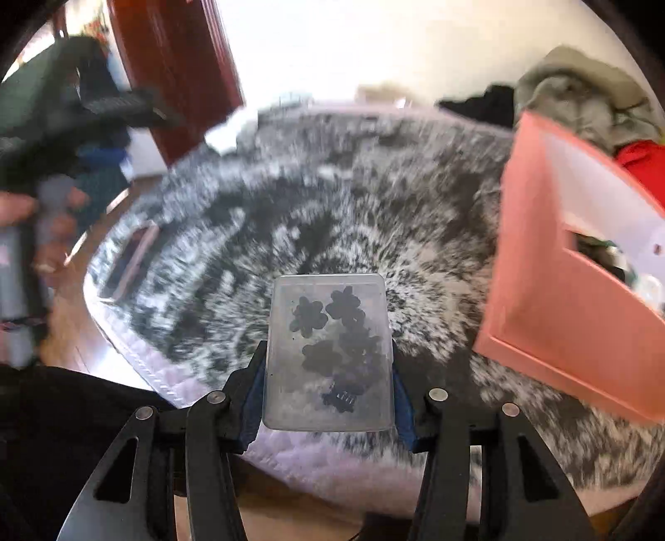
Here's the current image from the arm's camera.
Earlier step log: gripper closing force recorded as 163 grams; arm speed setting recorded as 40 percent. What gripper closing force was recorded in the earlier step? 163 grams
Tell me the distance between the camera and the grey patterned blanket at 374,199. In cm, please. 36.2
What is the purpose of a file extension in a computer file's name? It indicates the format of the file, which helps the system determine which program should open it.
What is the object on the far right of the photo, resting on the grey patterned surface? A pink open box or bin
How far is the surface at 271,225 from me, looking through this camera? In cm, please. 35.9
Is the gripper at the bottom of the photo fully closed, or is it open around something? Open around something
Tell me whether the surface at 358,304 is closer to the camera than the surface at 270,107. Yes.
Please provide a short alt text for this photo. A gripper holds a translucent case of dark flower-shaped items above a mottled grey surface, beside a pink open container.
